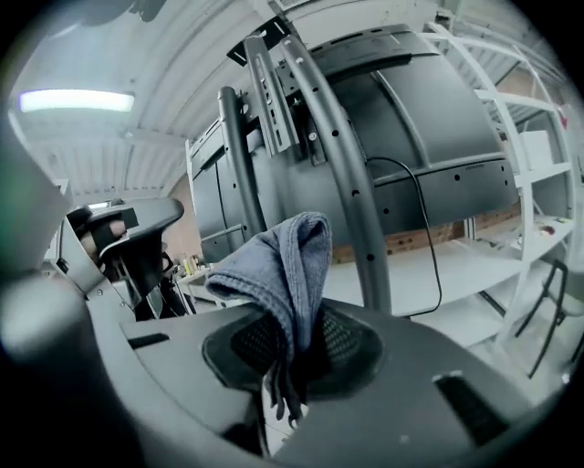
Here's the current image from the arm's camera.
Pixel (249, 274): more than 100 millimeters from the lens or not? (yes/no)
No
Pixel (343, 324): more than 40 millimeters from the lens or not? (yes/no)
Yes
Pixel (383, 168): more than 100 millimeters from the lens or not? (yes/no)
Yes
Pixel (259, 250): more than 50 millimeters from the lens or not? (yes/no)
Yes
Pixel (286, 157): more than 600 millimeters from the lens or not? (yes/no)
No
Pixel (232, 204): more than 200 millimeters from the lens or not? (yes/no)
Yes
